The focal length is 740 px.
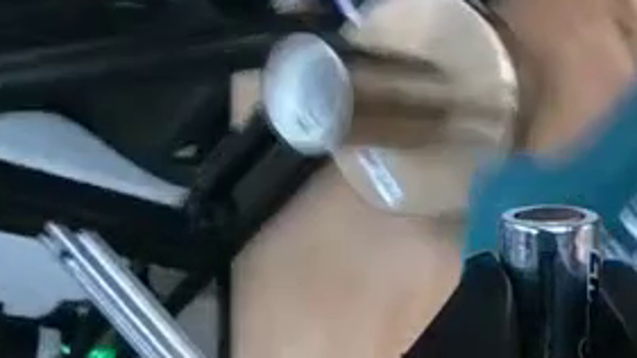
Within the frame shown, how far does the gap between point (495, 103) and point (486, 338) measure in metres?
0.218

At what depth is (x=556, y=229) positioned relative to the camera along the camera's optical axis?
3.48 inches

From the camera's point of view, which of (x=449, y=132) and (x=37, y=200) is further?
(x=37, y=200)

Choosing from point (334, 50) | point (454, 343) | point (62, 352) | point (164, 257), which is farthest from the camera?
point (62, 352)

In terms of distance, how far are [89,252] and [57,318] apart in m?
0.236

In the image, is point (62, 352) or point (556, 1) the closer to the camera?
point (556, 1)

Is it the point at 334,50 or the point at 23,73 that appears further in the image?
the point at 23,73

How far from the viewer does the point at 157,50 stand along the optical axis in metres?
0.370

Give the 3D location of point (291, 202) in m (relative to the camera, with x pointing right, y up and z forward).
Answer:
(-0.014, -0.014, 0.456)

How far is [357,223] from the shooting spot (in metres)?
0.385

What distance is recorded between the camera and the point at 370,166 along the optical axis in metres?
0.314

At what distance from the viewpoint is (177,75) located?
1.223ft

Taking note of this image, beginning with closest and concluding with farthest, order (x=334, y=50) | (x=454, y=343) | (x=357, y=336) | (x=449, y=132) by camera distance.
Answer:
1. (x=454, y=343)
2. (x=334, y=50)
3. (x=449, y=132)
4. (x=357, y=336)

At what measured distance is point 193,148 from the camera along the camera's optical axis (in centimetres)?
53.9

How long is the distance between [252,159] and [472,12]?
0.740 feet

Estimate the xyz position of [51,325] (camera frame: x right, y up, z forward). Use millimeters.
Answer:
(-210, -119, 664)

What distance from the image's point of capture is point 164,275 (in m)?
0.497

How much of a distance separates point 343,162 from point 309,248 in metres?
0.107

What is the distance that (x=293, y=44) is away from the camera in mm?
271

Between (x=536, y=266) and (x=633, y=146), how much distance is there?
0.428 ft

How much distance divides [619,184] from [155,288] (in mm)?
345

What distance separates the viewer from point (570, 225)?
0.089 metres

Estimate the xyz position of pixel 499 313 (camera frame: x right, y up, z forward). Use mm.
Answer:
(21, -16, 83)
